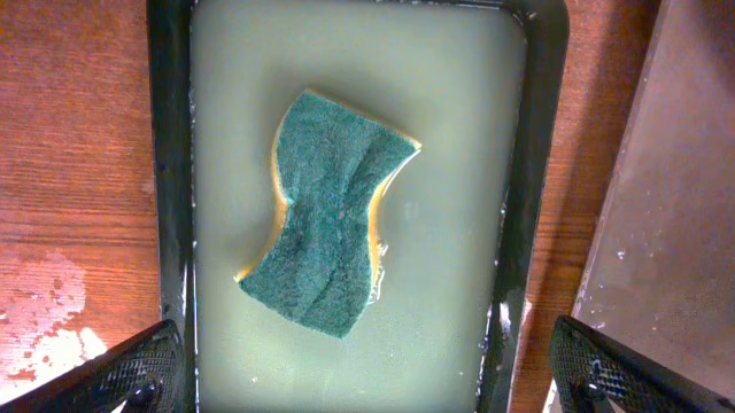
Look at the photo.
the small green tray located at (x=523, y=172) forward separation from the fingertips along the gripper's axis: 11.9cm
the small green tray located at (x=523, y=172) left or right of hand: Right
the green sponge located at (x=327, y=212) left/right of gripper: Left
the green sponge located at (x=327, y=212) observed depth: 19.3cm
